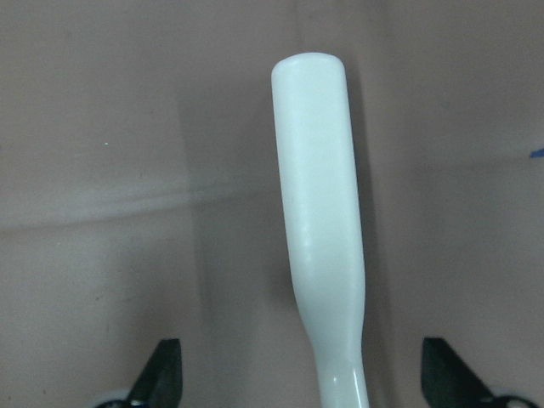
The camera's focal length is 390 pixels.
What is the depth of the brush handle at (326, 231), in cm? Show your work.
Real span ≈ 3.8 cm
Edges: (287, 235), (360, 228)
Span in pixels = √((360 - 287)² + (235 - 228)²) = 73 px
Depth = focal length × real span / span in pixels = 390 × 3.8 / 73 = 20.3 cm
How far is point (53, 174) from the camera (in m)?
0.259
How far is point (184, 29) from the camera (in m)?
0.259
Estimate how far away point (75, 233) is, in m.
0.259
